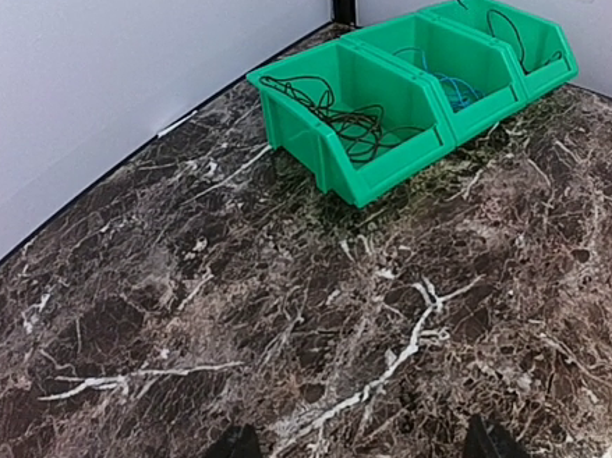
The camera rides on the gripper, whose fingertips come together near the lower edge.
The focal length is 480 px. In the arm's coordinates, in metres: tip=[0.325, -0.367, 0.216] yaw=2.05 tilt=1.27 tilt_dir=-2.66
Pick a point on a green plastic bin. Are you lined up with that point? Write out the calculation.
Green plastic bin: pixel (365, 80)
Spot straight below the gripper: below the image
Offset right in the image ~ 0.007 m
Offset up in the image ~ 0.419 m
Image right, in the arm's axes = (cos(yaw), sin(yaw)) = (cos(2.05), sin(2.05)) = (-0.461, 0.887)
Image up, in the arm's axes = (-sin(yaw), cos(yaw)) = (-0.887, -0.461)
Move = offset right * image right + offset up * image up = 0.007 * (-0.461, 0.887) + 0.419 * (-0.887, -0.461) = (-0.375, -0.187) m
Goal = tip + move = (0.325, -0.367) + (-0.375, -0.187) = (-0.050, -0.554) m
Length of the move = sqrt((-0.375)**2 + (-0.187)**2) = 0.419 m
Lined up (within 0.02 m)? 0.419 >= 0.02, so no
